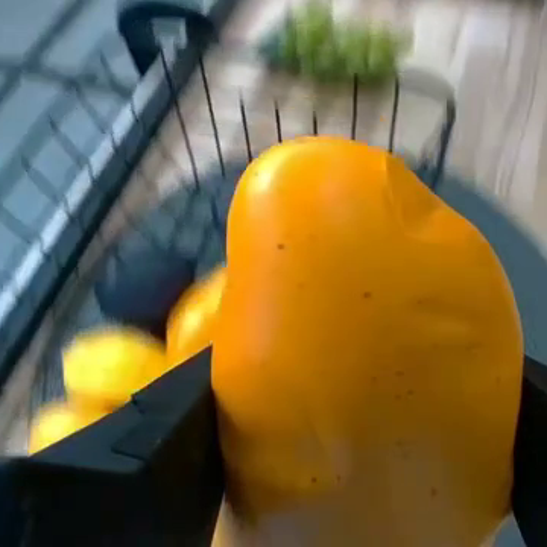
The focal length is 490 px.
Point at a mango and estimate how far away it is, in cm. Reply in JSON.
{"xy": [368, 356], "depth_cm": 7.3}
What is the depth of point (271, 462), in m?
0.077
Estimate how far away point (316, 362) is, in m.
0.073
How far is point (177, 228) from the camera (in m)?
0.381
